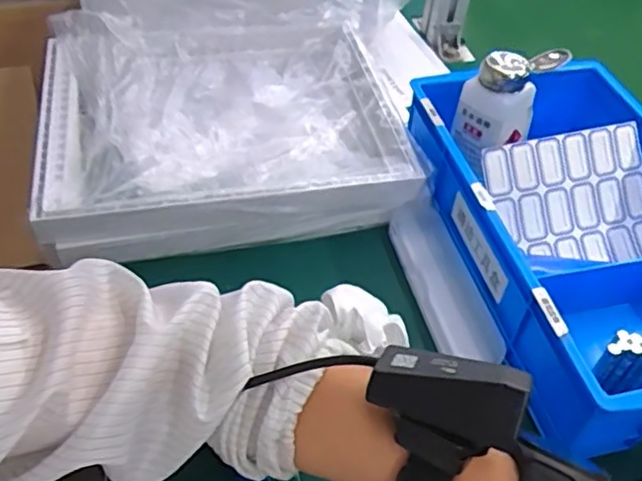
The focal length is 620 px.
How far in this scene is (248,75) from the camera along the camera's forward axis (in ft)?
2.249

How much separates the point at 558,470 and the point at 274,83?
0.507 meters

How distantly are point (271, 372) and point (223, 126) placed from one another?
375 millimetres

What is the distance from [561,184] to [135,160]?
36.7 cm

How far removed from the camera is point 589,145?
1.773 feet

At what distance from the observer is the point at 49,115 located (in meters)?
0.614

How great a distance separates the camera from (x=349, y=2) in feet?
2.344

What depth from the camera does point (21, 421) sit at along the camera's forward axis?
258 mm

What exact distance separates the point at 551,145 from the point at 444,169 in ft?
0.302

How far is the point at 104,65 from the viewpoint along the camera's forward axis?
63.8 cm

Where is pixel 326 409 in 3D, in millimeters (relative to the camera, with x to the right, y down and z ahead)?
(3, 86, 313)

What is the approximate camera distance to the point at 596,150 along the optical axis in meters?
0.541

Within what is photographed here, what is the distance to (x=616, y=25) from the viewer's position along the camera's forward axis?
1085mm

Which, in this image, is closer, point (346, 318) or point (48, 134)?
point (346, 318)

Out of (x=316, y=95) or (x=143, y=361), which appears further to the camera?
(x=316, y=95)

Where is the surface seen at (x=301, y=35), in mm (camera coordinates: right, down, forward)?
(-22, -230, 712)

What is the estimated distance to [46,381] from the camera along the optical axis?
265 millimetres

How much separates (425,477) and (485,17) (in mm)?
1116

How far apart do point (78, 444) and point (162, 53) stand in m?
0.508

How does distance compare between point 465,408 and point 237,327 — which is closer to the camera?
point 465,408

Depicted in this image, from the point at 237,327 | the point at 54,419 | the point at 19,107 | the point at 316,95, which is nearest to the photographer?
the point at 54,419

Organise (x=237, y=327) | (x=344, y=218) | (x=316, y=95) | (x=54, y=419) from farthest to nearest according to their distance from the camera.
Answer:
(x=316, y=95), (x=344, y=218), (x=237, y=327), (x=54, y=419)

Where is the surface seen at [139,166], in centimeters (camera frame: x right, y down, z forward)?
(-15.8, -6.4, 54.5)
